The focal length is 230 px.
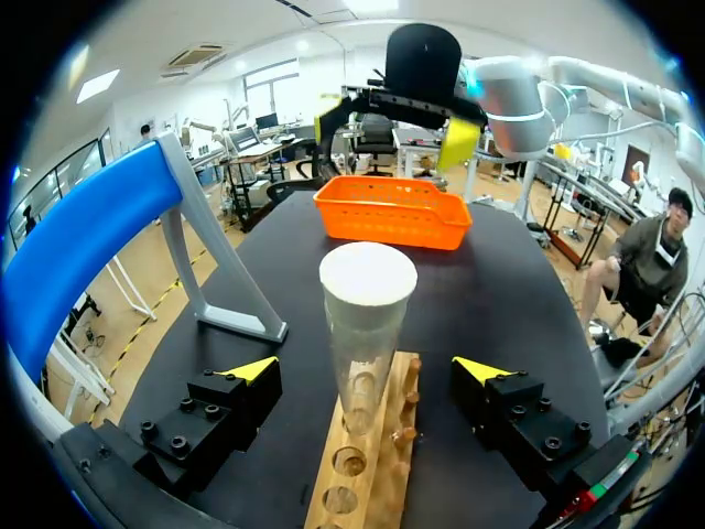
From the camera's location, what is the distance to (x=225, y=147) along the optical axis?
6.551 ft

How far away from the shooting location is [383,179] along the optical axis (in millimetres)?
489

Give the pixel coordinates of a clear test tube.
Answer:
(364, 332)

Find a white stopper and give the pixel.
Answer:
[369, 279]

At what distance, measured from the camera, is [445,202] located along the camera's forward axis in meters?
0.49

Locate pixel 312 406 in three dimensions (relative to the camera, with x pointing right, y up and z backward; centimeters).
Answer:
(-5.6, -14.1, -22.0)

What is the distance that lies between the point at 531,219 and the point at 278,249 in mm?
2521

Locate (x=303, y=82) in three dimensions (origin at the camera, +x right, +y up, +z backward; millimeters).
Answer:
(-1399, 4436, -3849)

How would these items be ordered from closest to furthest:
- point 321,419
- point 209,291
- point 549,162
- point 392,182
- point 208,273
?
point 321,419 < point 209,291 < point 392,182 < point 208,273 < point 549,162

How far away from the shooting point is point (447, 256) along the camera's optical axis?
416 millimetres

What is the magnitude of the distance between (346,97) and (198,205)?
17.1cm

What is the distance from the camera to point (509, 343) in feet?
0.88

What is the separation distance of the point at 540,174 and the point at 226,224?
5.80 metres

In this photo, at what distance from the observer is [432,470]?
161 mm

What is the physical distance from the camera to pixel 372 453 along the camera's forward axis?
0.16 metres

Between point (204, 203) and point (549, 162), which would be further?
point (549, 162)

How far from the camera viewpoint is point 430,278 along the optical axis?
0.37 meters

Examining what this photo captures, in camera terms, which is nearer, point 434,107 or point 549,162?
point 434,107

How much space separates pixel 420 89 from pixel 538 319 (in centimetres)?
35.4
